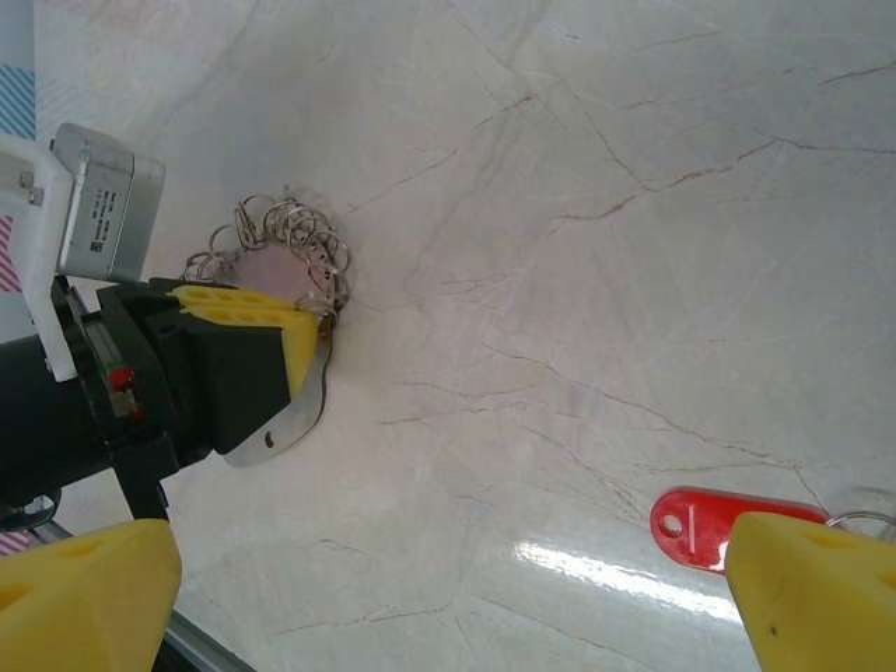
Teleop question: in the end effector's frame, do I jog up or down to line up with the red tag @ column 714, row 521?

down

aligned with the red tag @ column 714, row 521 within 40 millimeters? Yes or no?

no

